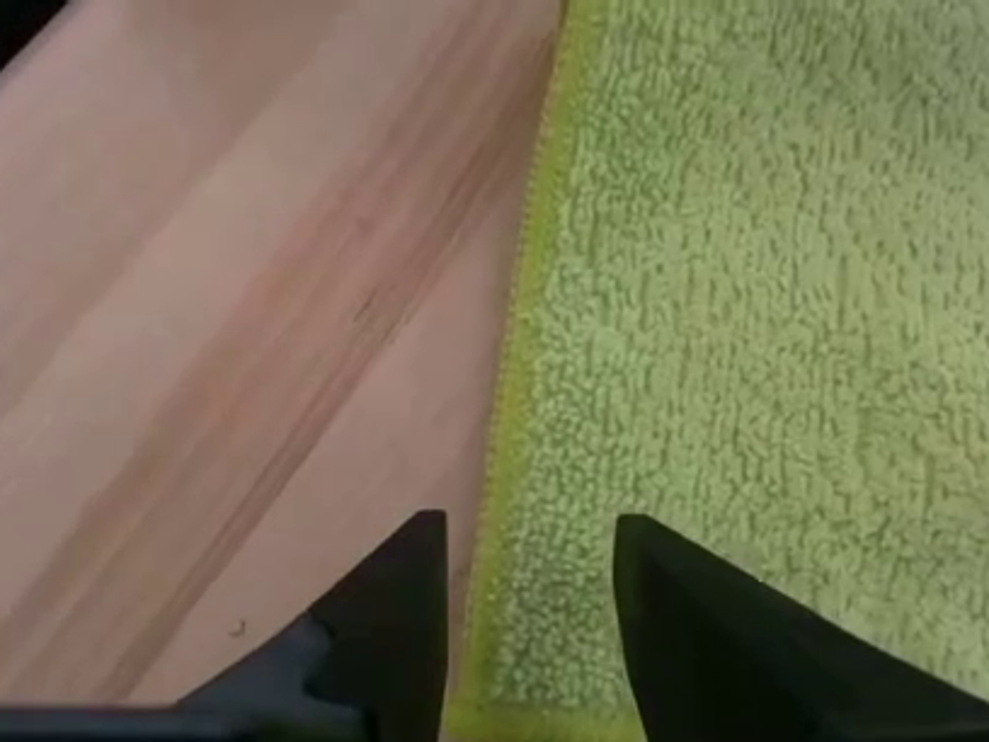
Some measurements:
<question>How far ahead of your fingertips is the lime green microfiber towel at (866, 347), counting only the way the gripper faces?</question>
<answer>31 millimeters</answer>
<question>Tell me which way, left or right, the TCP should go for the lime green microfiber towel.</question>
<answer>right</answer>
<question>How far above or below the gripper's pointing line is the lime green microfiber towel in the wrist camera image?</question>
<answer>up 24 millimeters</answer>
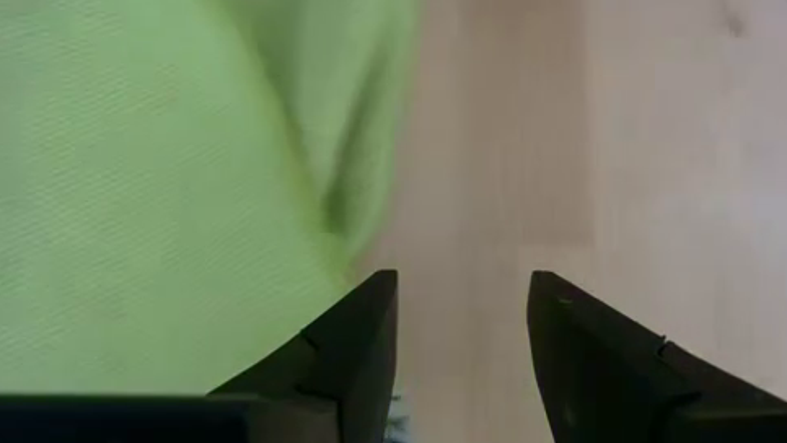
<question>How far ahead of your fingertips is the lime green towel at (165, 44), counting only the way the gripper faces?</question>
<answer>73 millimeters</answer>
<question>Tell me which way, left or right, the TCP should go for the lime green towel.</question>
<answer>left</answer>
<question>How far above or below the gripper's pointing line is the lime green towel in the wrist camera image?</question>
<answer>up 47 millimeters</answer>
